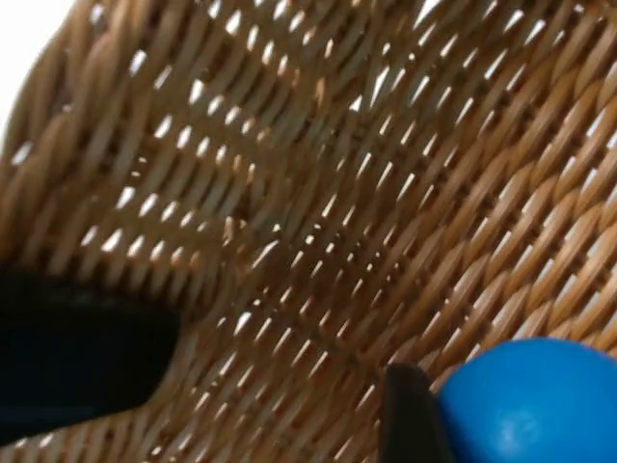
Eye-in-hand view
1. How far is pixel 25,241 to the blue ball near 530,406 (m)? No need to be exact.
about 0.09 meters
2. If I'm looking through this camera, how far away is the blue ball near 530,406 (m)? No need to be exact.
about 0.10 meters
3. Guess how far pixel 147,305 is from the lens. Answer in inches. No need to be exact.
about 5 inches
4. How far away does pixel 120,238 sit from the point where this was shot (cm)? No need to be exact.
about 11 centimeters
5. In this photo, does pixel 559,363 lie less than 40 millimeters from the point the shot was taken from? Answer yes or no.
no
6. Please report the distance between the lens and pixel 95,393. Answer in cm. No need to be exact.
about 11 centimeters
